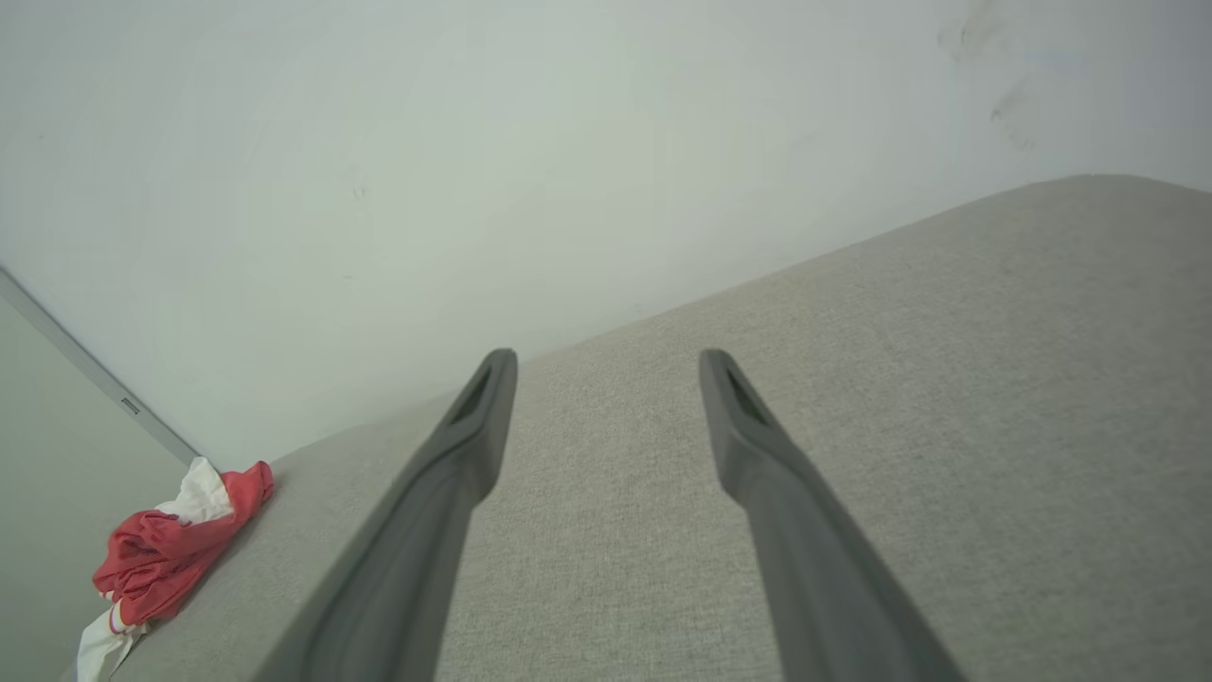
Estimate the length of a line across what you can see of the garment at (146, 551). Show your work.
Actual size ≈ 8.5 cm
Edges: (117, 528), (192, 588)
Size in pixels = sqrt((192 - 117)^2 + (588 - 528)^2) = 96 px
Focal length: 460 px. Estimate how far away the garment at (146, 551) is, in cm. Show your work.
Distance = focal length * actual size / size in pixels = 460 * 8.5 / 96 = 40.7 cm
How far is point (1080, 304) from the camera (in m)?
0.25
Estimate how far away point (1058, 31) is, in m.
0.44
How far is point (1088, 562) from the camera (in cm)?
15.8
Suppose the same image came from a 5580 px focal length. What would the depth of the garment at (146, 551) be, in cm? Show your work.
Distance = focal length * actual size / size in pixels = 5580 * 8.5 / 96 = 494.1 cm
